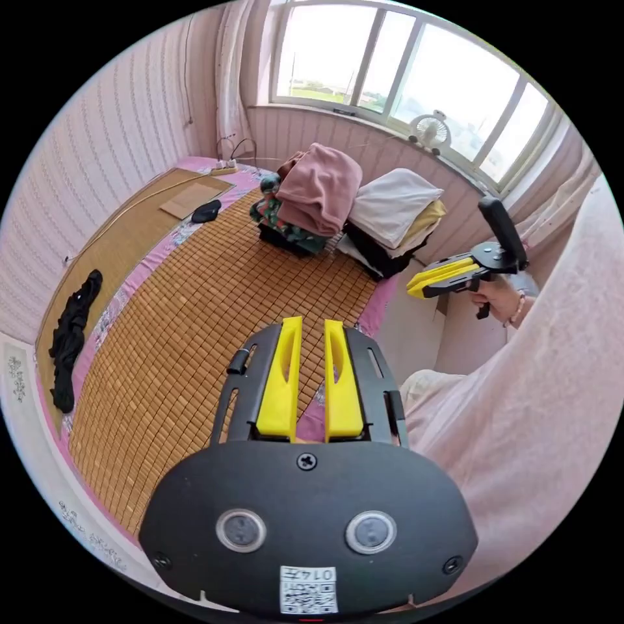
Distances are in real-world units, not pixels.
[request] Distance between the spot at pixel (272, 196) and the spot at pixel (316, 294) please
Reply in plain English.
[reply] Taking depth into account, the spot at pixel (272, 196) and the spot at pixel (316, 294) are 0.397 m apart.
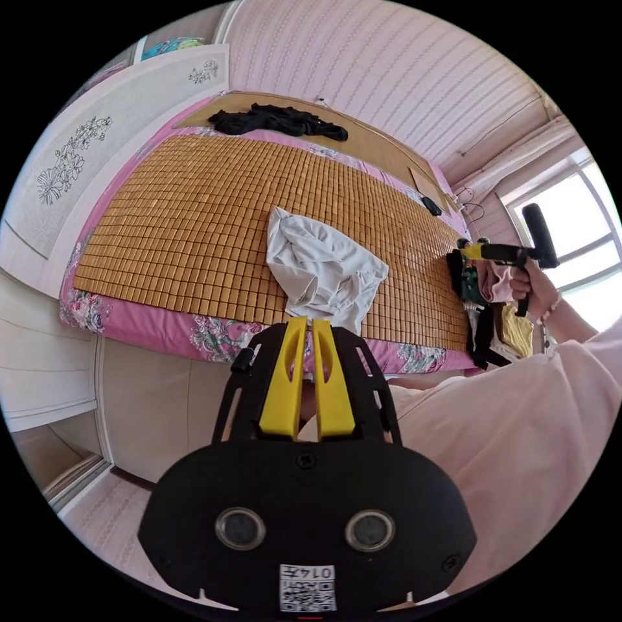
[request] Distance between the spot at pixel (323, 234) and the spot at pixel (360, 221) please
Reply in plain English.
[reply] Taking depth into account, the spot at pixel (323, 234) and the spot at pixel (360, 221) are 0.225 m apart.
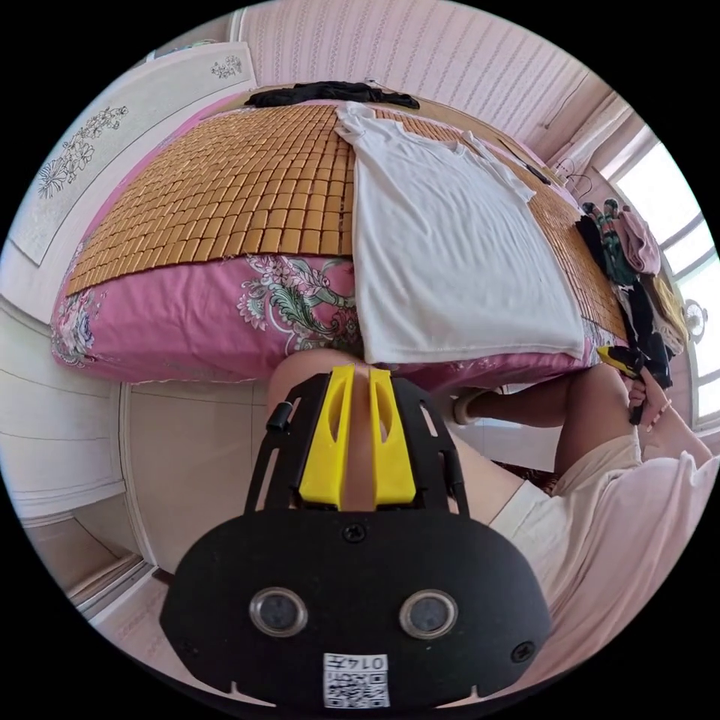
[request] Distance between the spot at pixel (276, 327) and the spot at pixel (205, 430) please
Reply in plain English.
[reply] Taking depth into account, the spot at pixel (276, 327) and the spot at pixel (205, 430) are 0.637 m apart.
